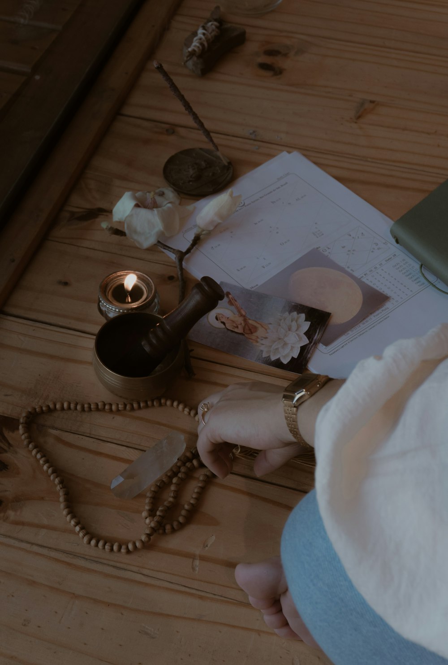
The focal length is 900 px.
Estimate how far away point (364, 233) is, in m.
1.088
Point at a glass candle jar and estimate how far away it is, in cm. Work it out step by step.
Pixel: (127, 294)
Edges: (97, 297), (157, 292)
Size in pixels = √((157 - 97)² + (297 - 292)²) = 60 px
Real size ≈ 6.5 cm
Depth = focal length · real size / size in pixels = 900 · 6.5 / 60 = 97.5 cm
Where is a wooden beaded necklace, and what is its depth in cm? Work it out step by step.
Pixel: (165, 479)
Edges: (20, 418), (191, 513)
Size in pixels = √((191 - 20)² + (513 - 418)²) = 196 px
Real size ≈ 19.8 cm
Depth = focal length · real size / size in pixels = 900 · 19.8 / 196 = 90.9 cm
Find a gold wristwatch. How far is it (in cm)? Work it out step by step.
Pixel: (299, 397)
Edges: (291, 433), (308, 374)
Size in pixels = √((308 - 291)² + (433 - 374)²) = 61 px
Real size ≈ 5.8 cm
Depth = focal length · real size / size in pixels = 900 · 5.8 / 61 = 85.6 cm
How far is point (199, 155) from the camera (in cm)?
115.4
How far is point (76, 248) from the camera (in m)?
1.081
